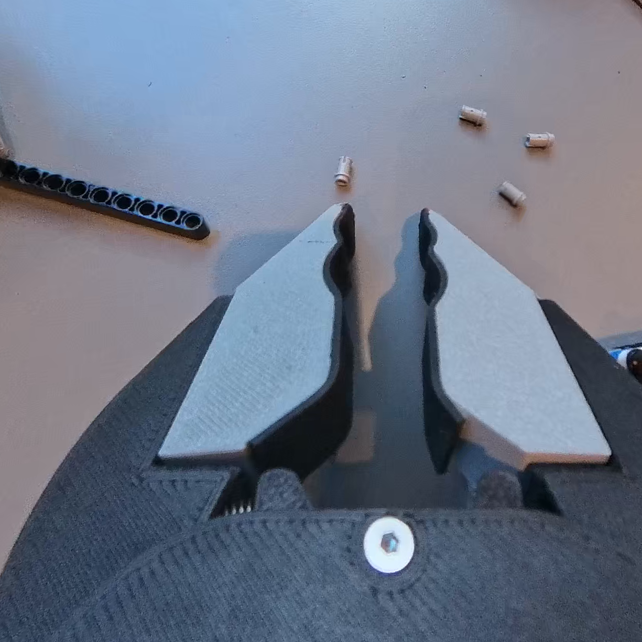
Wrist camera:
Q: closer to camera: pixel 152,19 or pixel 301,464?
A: pixel 301,464
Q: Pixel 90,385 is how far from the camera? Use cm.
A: ~15.4 centimetres
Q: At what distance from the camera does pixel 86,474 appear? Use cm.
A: ~7.1 centimetres
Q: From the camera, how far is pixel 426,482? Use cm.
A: ~14.1 centimetres
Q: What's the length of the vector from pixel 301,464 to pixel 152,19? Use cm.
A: ~18.2 centimetres
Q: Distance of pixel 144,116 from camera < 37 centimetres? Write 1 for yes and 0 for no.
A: 1
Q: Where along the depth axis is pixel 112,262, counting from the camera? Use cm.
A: ~15.8 centimetres
